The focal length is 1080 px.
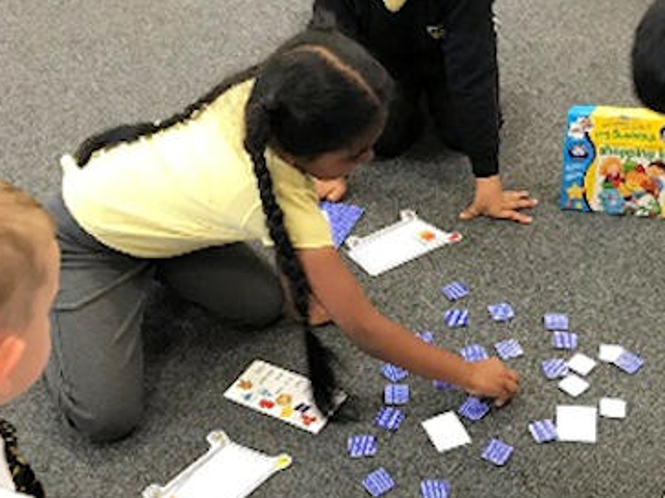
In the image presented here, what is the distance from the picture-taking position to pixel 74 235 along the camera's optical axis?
2153mm

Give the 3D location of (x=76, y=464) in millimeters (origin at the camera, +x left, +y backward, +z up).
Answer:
(482, -2077, -406)

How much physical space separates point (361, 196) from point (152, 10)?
4.23ft

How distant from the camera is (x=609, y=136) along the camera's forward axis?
94.0 inches

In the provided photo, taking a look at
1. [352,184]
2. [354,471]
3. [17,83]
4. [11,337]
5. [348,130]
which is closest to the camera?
[11,337]

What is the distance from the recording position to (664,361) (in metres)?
2.14

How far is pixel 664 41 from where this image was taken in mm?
1273

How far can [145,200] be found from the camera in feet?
6.60

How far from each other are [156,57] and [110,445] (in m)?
1.54

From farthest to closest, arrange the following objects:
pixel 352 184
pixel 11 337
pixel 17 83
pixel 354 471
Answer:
pixel 17 83 > pixel 352 184 > pixel 354 471 > pixel 11 337

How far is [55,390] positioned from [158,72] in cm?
135

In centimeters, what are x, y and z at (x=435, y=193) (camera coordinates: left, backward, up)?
(-25, -267, 14)

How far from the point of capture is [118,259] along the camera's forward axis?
7.13ft

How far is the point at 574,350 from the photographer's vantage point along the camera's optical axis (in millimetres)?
2187

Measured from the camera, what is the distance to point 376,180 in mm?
2732

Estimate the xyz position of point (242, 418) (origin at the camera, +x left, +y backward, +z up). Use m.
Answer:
(0.17, -2.13, -0.33)

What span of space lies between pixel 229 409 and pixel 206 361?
16cm

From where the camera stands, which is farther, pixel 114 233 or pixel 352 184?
pixel 352 184

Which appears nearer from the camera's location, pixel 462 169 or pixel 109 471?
pixel 109 471

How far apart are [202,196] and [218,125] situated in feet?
0.43

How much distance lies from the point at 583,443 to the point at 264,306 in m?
0.72

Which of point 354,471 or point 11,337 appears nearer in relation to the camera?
point 11,337

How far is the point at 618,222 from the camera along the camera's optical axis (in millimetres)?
2498
